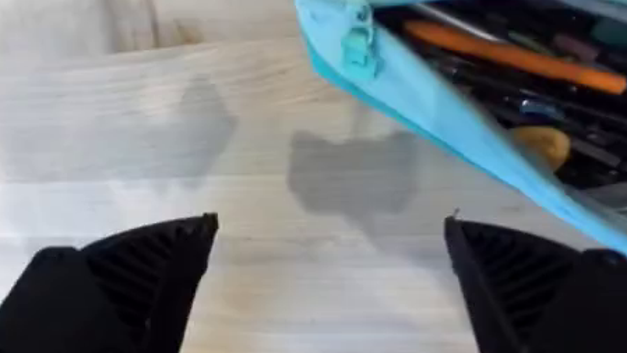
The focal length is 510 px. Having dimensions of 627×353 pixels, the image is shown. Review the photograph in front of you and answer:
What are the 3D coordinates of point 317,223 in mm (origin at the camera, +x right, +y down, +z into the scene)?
(3, 33, 353)

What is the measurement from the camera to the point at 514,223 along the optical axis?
0.316m

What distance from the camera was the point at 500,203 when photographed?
0.317 metres

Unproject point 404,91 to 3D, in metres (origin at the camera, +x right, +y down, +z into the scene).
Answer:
(0.045, -0.042, 0.252)

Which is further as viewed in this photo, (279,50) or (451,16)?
(279,50)

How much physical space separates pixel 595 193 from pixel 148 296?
0.227 m

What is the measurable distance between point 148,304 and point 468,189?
0.220 meters

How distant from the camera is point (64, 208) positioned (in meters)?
0.410

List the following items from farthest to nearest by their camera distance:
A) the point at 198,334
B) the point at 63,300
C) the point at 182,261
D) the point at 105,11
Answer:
the point at 198,334, the point at 105,11, the point at 182,261, the point at 63,300

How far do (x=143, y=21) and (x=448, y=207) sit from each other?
9.55 inches

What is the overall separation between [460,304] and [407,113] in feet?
0.457

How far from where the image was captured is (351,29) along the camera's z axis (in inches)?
8.83

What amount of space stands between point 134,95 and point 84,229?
0.393 ft

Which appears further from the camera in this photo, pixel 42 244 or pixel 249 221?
pixel 42 244

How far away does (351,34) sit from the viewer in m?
0.225

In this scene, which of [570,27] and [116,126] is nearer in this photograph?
[570,27]

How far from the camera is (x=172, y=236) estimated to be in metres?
0.186

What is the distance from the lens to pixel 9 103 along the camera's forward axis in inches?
15.85

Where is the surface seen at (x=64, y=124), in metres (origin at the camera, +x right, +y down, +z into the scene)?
(-0.188, -0.039, 0.392)

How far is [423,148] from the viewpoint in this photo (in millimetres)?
322

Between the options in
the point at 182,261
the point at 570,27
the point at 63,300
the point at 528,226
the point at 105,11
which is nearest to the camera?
the point at 63,300

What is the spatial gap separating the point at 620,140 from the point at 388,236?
147 millimetres

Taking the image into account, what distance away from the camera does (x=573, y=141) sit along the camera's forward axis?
27.0cm
